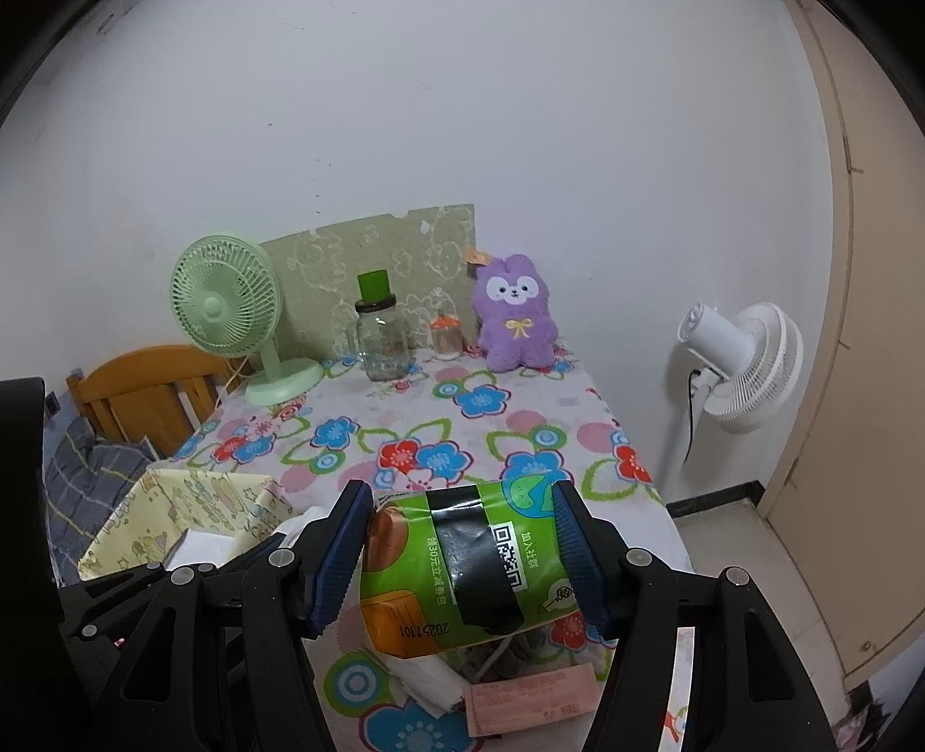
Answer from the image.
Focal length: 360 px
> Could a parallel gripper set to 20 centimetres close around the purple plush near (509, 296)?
Yes.
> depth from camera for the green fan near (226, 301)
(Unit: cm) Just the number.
44.5
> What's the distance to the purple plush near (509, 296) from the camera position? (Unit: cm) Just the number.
58.1
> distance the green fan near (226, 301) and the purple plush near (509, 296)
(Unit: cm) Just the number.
46.0
